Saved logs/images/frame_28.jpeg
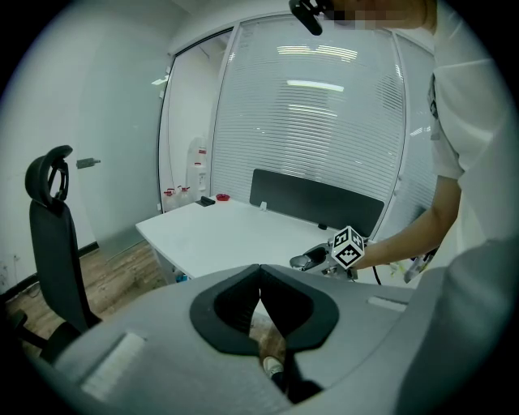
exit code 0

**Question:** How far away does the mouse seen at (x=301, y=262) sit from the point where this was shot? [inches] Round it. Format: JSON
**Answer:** {"estimate_in": 14}

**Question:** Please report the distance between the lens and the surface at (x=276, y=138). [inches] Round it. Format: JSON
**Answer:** {"estimate_in": 27}

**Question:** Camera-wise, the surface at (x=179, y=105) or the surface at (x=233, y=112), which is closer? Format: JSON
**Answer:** {"estimate": "surface at (x=233, y=112)"}

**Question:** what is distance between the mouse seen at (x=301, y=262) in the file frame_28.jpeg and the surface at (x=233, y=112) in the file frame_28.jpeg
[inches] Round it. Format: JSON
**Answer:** {"estimate_in": 38}

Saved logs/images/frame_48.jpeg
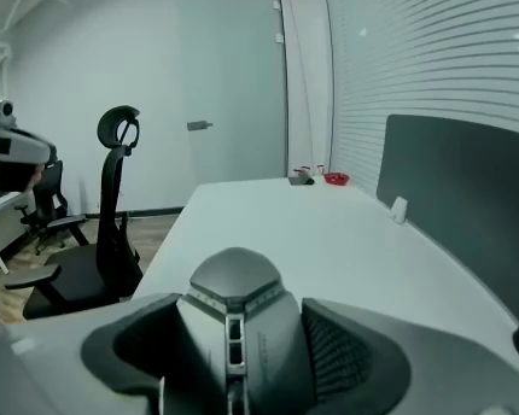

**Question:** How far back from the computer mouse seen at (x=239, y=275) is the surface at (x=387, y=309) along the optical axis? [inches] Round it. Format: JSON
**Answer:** {"estimate_in": 4}

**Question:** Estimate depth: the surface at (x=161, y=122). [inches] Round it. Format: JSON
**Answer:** {"estimate_in": 66}

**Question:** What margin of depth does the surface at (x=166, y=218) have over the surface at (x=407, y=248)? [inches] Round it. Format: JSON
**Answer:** {"estimate_in": 70}

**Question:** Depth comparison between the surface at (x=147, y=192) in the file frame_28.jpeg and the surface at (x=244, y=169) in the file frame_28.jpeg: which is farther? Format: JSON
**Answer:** {"estimate": "surface at (x=147, y=192) in the file frame_28.jpeg"}

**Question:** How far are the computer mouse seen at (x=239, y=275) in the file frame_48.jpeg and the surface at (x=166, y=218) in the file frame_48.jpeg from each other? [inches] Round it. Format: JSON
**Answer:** {"estimate_in": 91}

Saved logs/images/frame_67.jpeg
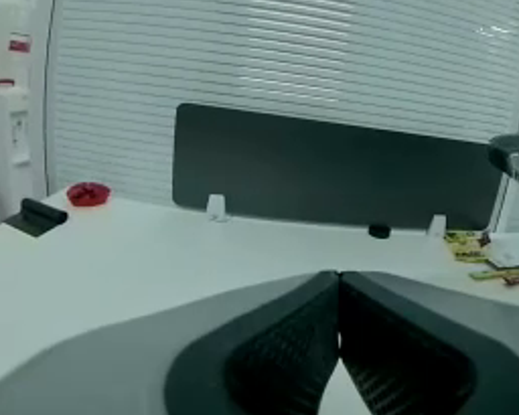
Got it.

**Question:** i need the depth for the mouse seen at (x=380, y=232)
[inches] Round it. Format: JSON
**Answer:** {"estimate_in": 28}

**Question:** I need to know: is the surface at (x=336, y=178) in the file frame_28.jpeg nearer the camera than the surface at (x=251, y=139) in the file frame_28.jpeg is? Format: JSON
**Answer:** {"estimate": true}

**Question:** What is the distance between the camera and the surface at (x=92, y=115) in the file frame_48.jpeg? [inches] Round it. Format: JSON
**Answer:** {"estimate_in": 59}

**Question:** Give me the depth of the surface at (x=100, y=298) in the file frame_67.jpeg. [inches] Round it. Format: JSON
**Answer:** {"estimate_in": 19}

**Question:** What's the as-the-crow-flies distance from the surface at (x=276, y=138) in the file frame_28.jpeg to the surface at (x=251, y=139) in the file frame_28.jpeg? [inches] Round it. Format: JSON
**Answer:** {"estimate_in": 7}

